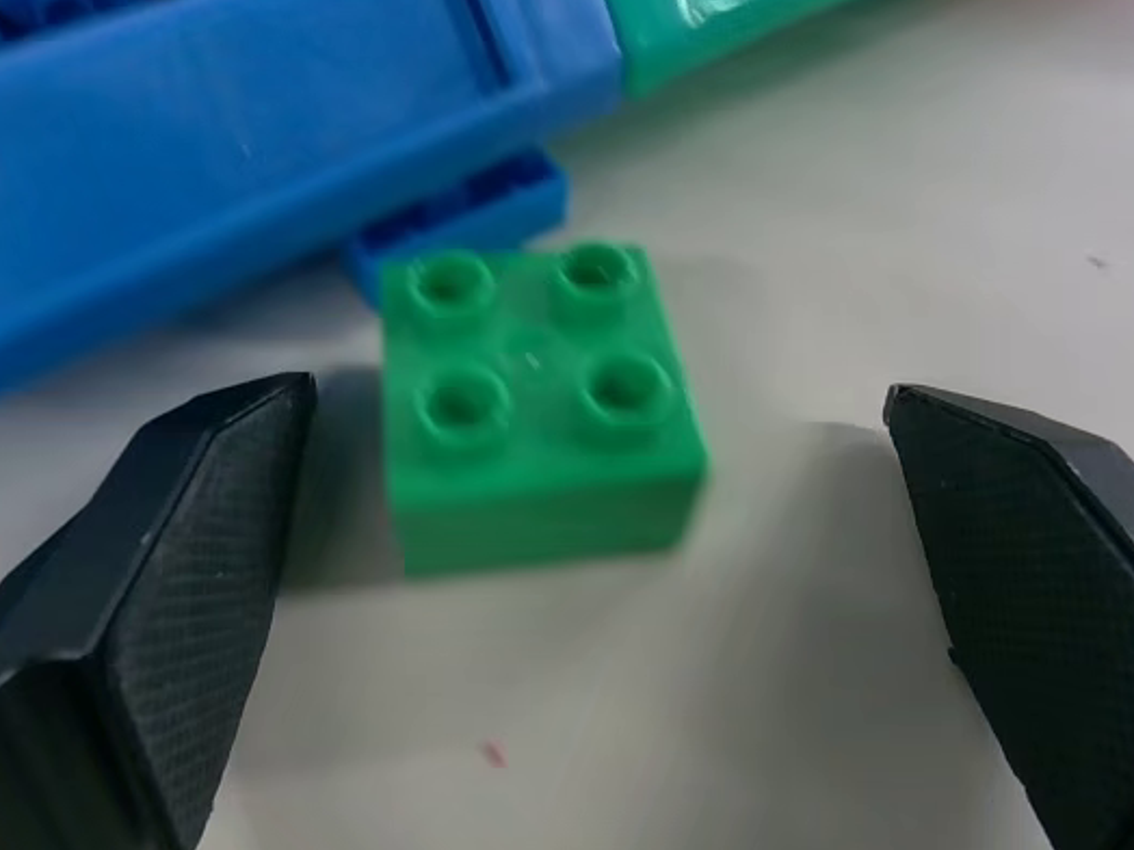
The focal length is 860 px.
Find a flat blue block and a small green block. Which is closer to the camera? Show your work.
Flat blue block: at (468, 228), depth ~ 11.0 cm
Small green block: at (539, 401), depth ~ 8.7 cm
Compare the depths: 8.7 < 11.0
Closer to the camera: small green block
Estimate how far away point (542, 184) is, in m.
0.111
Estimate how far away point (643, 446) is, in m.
0.083
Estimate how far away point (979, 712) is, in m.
0.086
